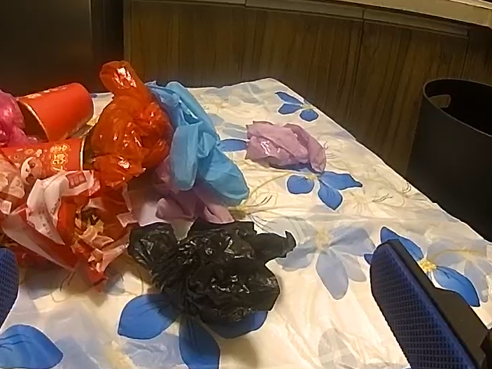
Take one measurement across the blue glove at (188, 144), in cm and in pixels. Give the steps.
Actual size: about 11.7 cm
Endpoints: (153, 83), (217, 194)
Size in pixels = sqrt((217 - 153)^2 + (194 - 83)^2) = 128 px
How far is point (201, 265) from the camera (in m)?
0.26
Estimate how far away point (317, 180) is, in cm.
44.5
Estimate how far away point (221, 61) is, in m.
1.11
